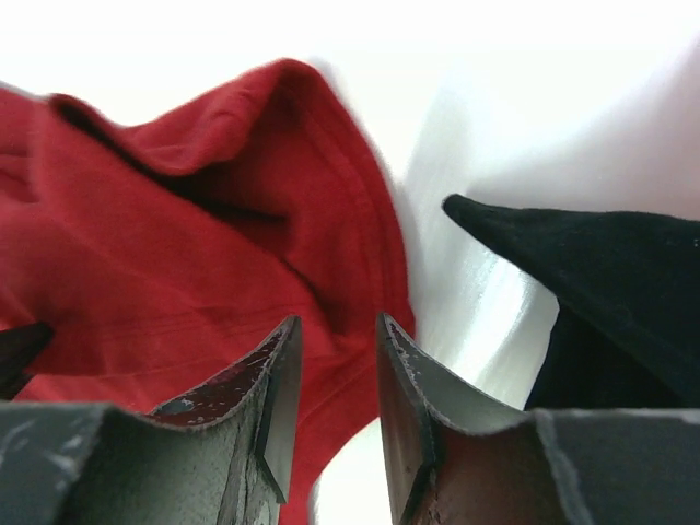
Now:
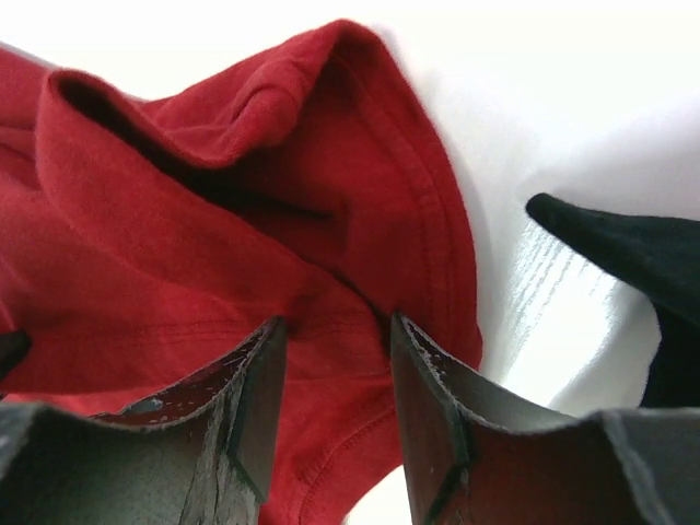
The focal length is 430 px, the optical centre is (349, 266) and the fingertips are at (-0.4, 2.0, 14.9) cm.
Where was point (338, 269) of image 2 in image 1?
[291, 263]
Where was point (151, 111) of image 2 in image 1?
[129, 134]
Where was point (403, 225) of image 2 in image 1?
[342, 224]
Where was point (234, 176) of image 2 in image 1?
[197, 186]
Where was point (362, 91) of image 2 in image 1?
[307, 115]
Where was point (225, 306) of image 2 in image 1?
[204, 299]
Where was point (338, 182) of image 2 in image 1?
[287, 189]
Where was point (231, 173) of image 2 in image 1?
[194, 182]
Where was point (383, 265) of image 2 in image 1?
[327, 259]
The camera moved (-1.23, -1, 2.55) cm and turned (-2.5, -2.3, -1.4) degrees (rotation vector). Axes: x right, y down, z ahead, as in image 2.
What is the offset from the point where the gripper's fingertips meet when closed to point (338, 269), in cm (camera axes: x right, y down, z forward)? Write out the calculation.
Match in image 1: (291, 263)
Lens distortion: small
Without the rotation = (291, 263) rotated by (2.5, 2.3, 1.4) degrees = (309, 243)
Shift in x = 309 − 338 = -29 px
Pixels from centre = 309 − 349 = -40 px
Depth = (focal length × move right − pixels from centre × move ahead) ÷ shift = (430 × (-1.23) − (-40) × 2.55) ÷ (-29) = (-528.9 − (-102)) ÷ (-29) = -426.9 ÷ (-29) = 14.7 cm
Right of the camera = (x − centre x) × depth ÷ focal length = (338 − 349) × 14.7 ÷ 430 = -0.4 cm
Down from the camera = (y − centre y) × depth ÷ focal length = (269 − 266) × 14.7 ÷ 430 = 0.1 cm
Offset = (right, down, depth) − fingertips = (-0.4, 0.1, 14.7) − (-0.4, 2.0, 14.9) = (0.0, -1.9, -0.2) cm
Is that point where the fingertips would close? maybe
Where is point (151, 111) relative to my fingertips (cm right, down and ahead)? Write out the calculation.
Match in image 1: (129, 134)
Lens distortion: small
Without the rotation = (129, 134) rotated by (2.5, 2.3, 1.4) degrees = (151, 111)
Shift in x = 151 − 151 = 0 px, too small to triangulate
Depth ≈ 14.5 cm
Right of the camera = (x − centre x) × depth ÷ focal length = (151 − 349) × 14.5 ÷ 430 = -6.7 cm
Down from the camera = (y − centre y) × depth ÷ focal length = (111 − 266) × 14.5 ÷ 430 = -5.2 cm
Offset = (right, down, depth) − fingertips = (-6.7, -5.2, 14.5) − (-0.4, 2.0, 14.9) = (-6.3, -7.2, -0.4) cm
Is that point where the fingertips would close? no
